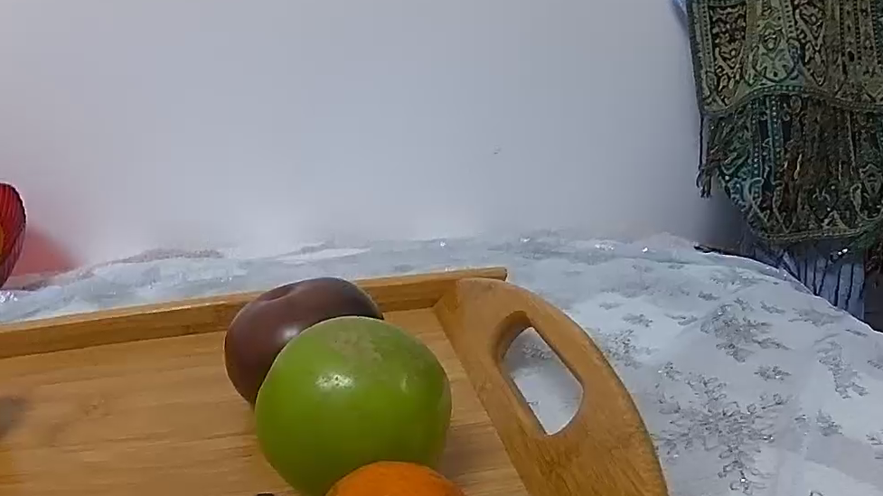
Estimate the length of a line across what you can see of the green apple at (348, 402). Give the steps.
True size ~ 5.8 cm
Opposite edges: (257, 431), (444, 372)
Size in the image = sqrt((444 - 257)**2 + (431 - 372)**2) = 196 px
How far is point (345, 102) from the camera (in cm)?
64.1
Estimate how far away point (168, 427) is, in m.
0.263
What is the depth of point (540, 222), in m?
0.701
